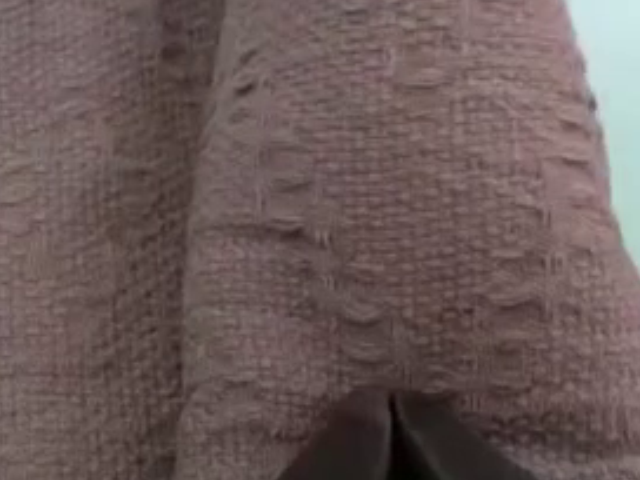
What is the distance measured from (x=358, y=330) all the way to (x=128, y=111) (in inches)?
2.58

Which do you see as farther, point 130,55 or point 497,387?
point 130,55

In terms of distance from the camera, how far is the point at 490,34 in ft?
0.37

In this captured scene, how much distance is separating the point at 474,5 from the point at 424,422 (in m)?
0.06

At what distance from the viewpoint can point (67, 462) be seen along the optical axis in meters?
0.12

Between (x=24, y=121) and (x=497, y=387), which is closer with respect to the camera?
(x=497, y=387)

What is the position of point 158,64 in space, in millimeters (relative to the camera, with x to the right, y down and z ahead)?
(-31, -33, 147)

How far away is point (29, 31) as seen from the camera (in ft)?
0.47

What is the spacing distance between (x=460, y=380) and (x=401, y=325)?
0.01m

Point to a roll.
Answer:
[427, 172]

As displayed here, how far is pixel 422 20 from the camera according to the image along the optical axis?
0.377ft

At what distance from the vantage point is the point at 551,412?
97mm

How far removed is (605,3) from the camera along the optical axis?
0.605 ft

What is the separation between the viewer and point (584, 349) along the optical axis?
3.88 inches

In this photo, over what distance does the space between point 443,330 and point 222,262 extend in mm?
34

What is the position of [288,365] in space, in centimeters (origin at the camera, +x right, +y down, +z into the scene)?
(-0.4, 1.8, 10.5)

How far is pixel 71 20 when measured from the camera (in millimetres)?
145
